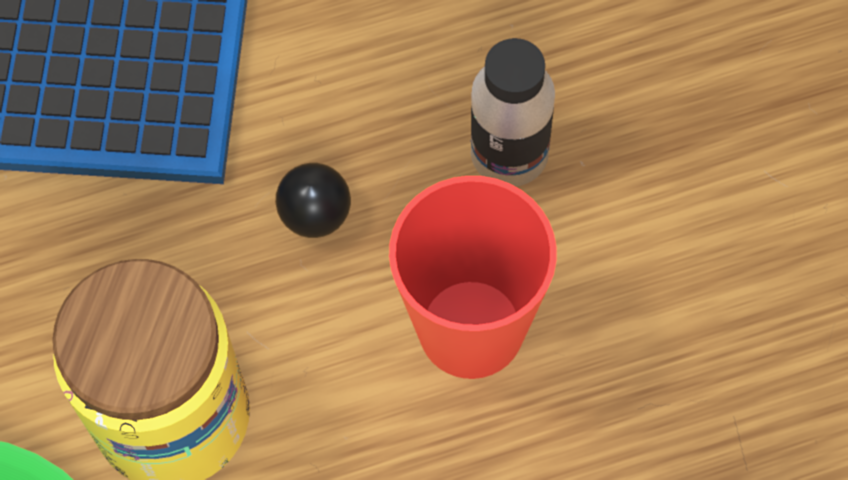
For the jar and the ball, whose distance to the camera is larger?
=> The ball is the more distant one.
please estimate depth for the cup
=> 0.975 m from the camera.
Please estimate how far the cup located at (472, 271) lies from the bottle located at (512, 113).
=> roughly 0.090 m
